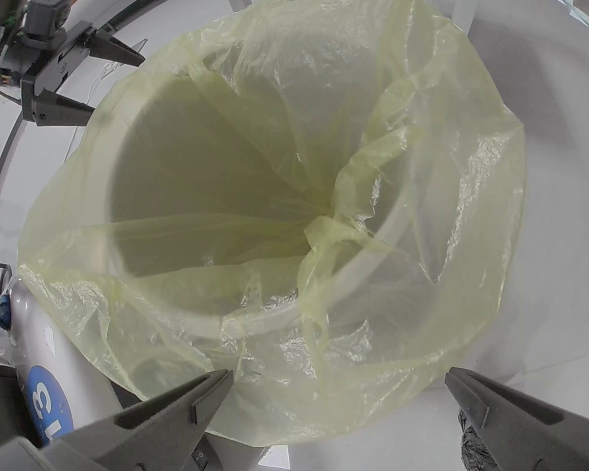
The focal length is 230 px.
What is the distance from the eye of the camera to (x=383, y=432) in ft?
0.819

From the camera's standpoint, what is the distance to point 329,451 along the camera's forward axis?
0.264 m

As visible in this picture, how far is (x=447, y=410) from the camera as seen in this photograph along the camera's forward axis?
0.230m

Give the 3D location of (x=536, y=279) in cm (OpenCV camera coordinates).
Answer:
(36.9, 6.0, 23.3)

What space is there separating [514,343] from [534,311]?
0.063 m

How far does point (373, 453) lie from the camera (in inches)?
9.60

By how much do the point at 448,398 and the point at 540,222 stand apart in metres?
0.323

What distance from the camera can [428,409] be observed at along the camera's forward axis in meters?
0.240

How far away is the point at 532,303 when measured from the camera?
0.743 feet

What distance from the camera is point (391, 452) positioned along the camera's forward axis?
236mm

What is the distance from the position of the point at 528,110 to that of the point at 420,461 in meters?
0.685

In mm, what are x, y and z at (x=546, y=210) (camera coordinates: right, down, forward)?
(417, -56, 249)

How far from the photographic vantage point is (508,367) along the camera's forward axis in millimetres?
216

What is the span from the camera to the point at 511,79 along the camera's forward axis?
32.1 centimetres

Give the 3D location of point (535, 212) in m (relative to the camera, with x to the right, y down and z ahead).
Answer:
(0.390, -0.050, 0.255)
